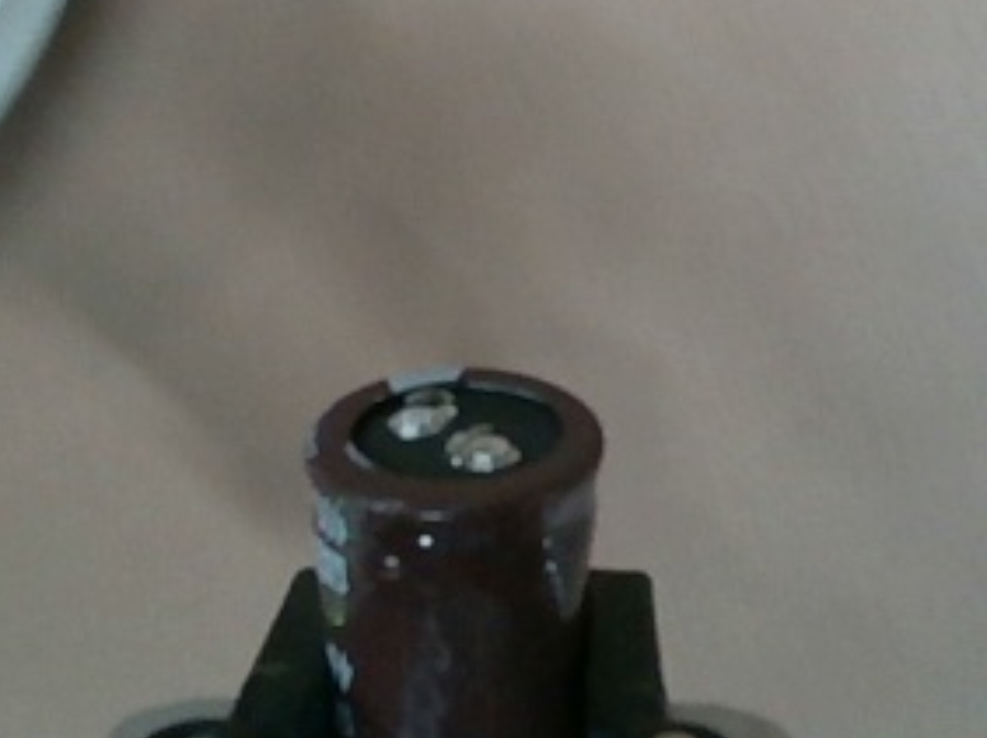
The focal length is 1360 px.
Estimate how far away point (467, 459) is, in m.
0.137
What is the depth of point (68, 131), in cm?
18.3
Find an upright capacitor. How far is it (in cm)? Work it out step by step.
Pixel: (446, 645)
Edges: (341, 689), (575, 689)
Size in pixels = 575 - 341 = 234 px
True size ≈ 2.4 cm
Distance from the camera = focal length * true size / size in pixels = 1360 * 2.4 / 234 = 13.9 cm
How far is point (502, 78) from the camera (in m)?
0.179
